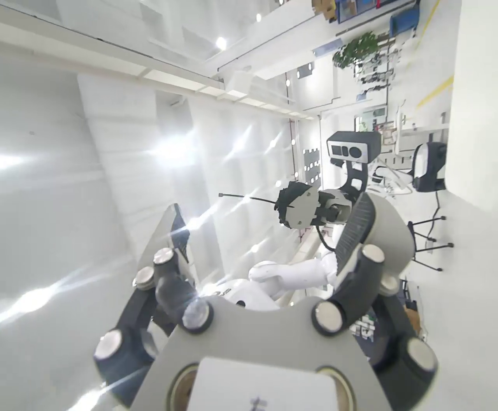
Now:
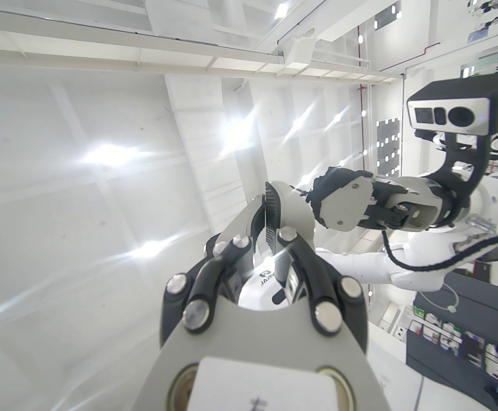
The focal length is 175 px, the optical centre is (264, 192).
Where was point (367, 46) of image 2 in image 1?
[293, 89]
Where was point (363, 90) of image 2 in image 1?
[292, 123]
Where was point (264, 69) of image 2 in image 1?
[204, 90]
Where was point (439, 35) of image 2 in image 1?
[339, 92]
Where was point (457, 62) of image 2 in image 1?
[352, 113]
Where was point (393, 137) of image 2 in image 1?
[316, 163]
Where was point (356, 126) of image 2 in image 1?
[288, 152]
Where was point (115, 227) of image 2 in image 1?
out of view
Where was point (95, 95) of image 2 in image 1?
out of view
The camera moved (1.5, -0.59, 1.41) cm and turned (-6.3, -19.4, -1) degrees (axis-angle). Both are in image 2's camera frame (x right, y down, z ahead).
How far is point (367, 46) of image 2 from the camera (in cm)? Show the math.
Same point in image 1: (293, 89)
Lens distortion: small
Without the rotation = (293, 89) rotated by (6.3, 19.4, 1) degrees = (368, 46)
Disparity in x = 368 - 367 = 1 px, too small to triangulate
Depth by eye ≈ 464.7 cm
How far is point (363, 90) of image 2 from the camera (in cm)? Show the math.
Same point in image 1: (292, 123)
Lens distortion: small
Without the rotation = (292, 123) rotated by (6.3, 19.4, 1) degrees = (364, 90)
Disparity in x = 364 - 363 = 1 px, too small to triangulate
Depth by eye ≈ 494.0 cm
